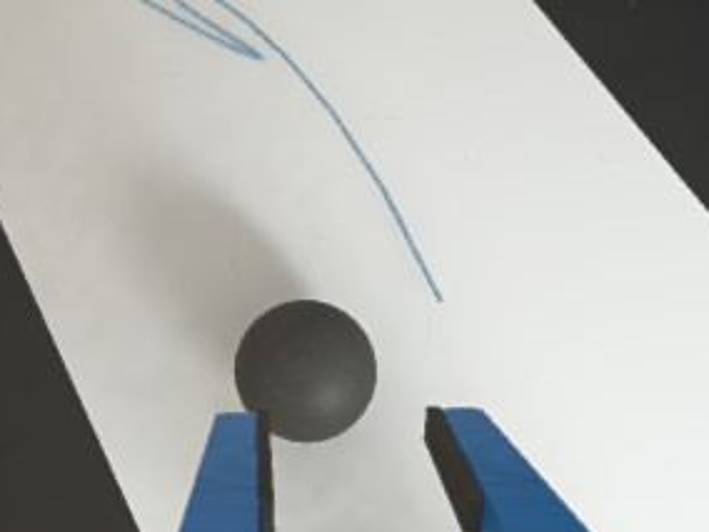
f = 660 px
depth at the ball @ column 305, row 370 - 27.9cm.
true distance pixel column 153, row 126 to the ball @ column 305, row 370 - 19.0cm.
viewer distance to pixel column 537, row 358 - 35.1cm.
